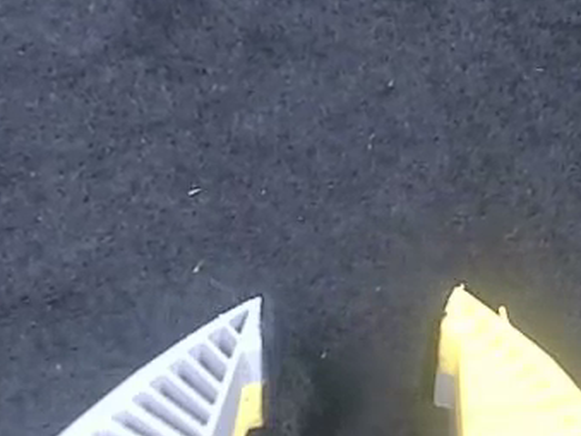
Prompt: How far into the scene is the spot at pixel (x=482, y=340), counting from the camera in cm? No need to be exact. Digits only.
Response: 12

Prompt: What is the distance between the camera and the spot at pixel (x=302, y=337) in cm? No need to be exact. Digits only.
Response: 15

Prompt: Tell me if the spot at pixel (x=491, y=339) is farther away than the spot at pixel (x=76, y=244). Write 1 for yes and 0 for no.
Response: 0

Prompt: how far away is the spot at pixel (x=455, y=261) from the camera in this shot
Report lengths in cm. No need to be exact. Digits only.
Response: 16

Prompt: the spot at pixel (x=113, y=290) further than 7.1 centimetres from cam
Write 1 for yes and 0 for no.
Response: 1

